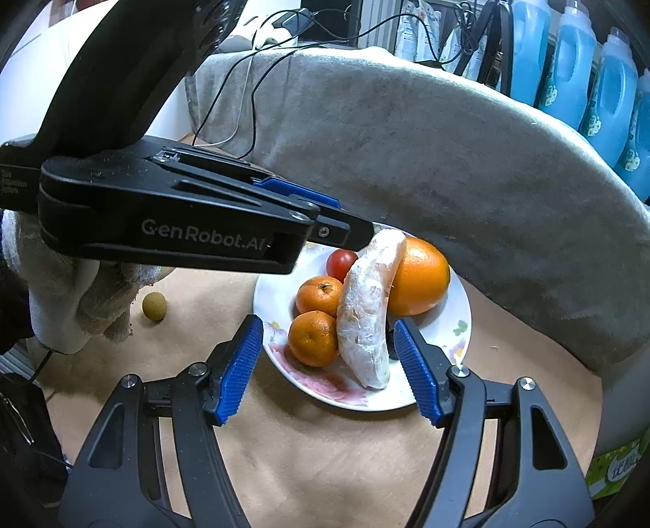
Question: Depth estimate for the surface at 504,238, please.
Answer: 7.5 in.

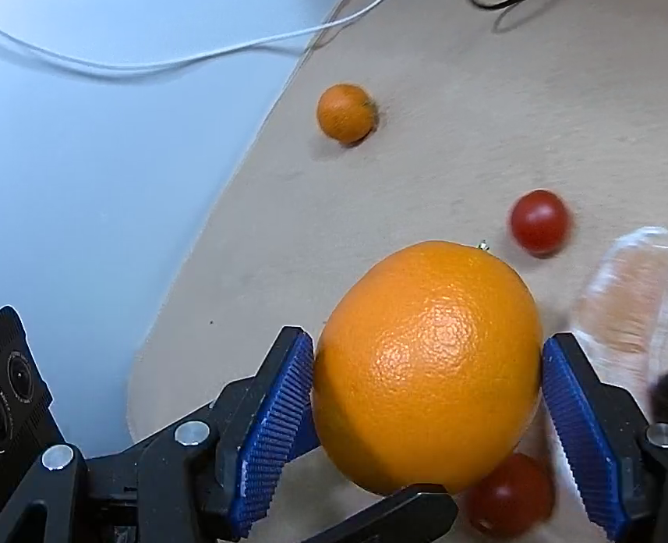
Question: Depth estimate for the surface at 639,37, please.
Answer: 6.9 in.

